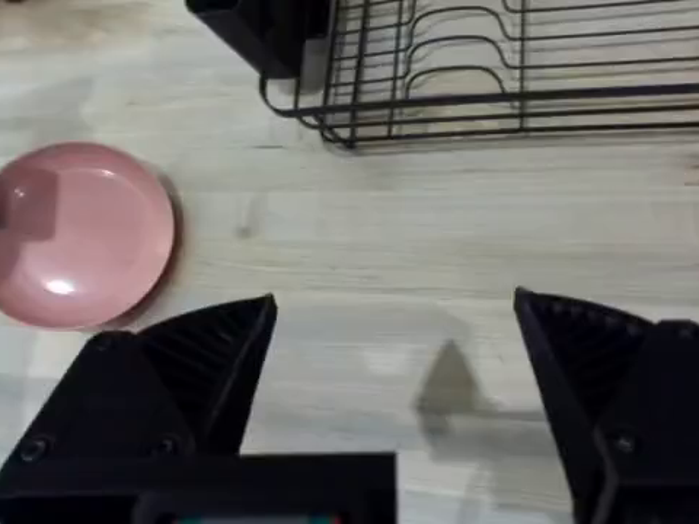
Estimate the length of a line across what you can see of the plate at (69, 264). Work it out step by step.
True size ≈ 18.4 cm
Opposite edges: (69, 143), (69, 328)
Size in the image = 328 − 143 = 185 px
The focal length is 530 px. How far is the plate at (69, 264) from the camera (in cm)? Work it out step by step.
Distance = focal length × true size / size in the image = 530 × 18.4 / 185 = 52.7 cm
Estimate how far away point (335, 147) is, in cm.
48.6
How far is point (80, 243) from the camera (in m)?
0.53
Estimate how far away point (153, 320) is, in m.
0.49
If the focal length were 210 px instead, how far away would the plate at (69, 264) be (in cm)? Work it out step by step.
Distance = focal length × true size / size in the image = 210 × 18.4 / 185 = 20.9 cm
